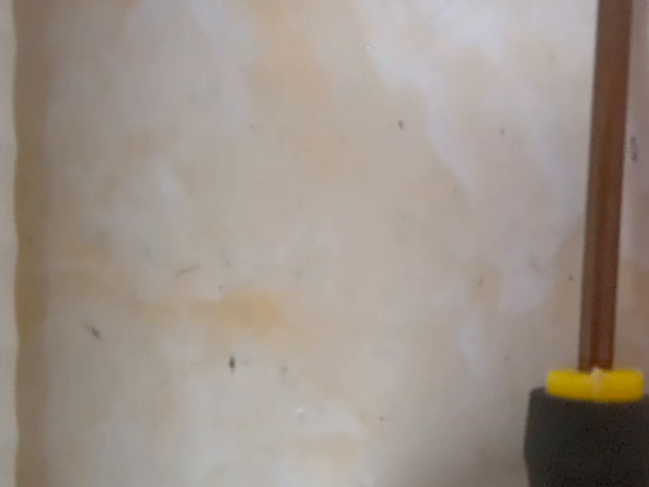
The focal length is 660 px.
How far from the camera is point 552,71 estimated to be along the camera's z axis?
9.0cm

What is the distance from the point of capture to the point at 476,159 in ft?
0.313

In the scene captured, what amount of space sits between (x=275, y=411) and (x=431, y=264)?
0.035 m

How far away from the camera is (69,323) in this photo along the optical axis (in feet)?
0.432

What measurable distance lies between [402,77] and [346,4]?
0.013 m

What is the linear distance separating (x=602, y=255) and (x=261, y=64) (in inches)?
2.34

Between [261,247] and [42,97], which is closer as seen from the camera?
[261,247]

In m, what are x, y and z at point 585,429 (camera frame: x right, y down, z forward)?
(0.032, 0.022, 0.076)

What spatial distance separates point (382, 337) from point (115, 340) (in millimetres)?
48

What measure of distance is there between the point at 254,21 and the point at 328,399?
0.055 meters

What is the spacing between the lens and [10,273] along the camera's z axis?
0.434ft

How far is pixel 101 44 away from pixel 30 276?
1.53 inches

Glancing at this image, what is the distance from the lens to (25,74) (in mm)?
135

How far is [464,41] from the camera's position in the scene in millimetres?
96

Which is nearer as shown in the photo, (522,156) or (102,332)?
(522,156)

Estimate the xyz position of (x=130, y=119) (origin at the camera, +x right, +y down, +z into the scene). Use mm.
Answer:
(-28, -18, 125)

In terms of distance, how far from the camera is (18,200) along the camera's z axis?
0.136 meters

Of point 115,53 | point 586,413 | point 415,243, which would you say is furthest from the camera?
point 115,53

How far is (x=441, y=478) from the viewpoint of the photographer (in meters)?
0.098

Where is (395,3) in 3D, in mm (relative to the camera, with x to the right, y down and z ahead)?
(11, -32, 101)

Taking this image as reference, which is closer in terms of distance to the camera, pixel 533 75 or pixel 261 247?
pixel 533 75

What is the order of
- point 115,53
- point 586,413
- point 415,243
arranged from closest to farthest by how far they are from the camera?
point 586,413 < point 415,243 < point 115,53

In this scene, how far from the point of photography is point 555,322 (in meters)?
0.090
